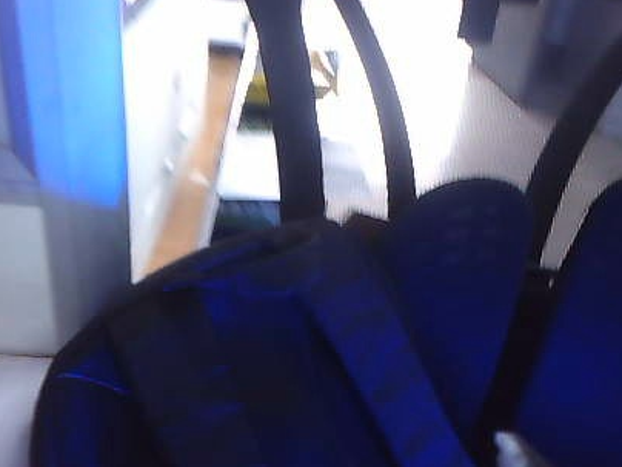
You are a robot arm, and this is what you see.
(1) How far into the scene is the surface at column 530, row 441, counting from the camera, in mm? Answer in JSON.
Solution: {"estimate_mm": 704}
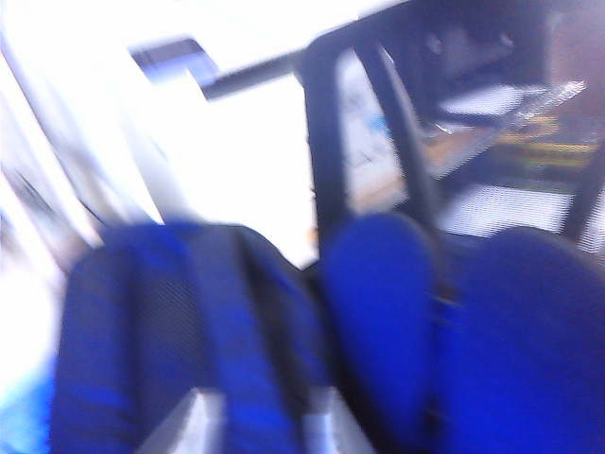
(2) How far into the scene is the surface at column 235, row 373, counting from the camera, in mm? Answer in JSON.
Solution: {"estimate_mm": 425}
